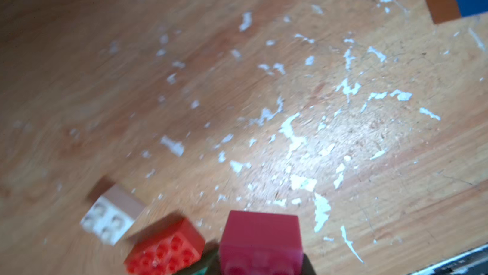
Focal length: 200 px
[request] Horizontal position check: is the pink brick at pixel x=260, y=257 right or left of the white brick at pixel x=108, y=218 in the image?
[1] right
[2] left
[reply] 1
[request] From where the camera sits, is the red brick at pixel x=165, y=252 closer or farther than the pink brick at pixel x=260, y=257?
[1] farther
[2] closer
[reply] 1
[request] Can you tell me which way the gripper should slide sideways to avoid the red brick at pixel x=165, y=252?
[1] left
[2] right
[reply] 2
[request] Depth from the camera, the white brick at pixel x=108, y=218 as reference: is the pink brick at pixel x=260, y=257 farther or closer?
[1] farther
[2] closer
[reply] 2
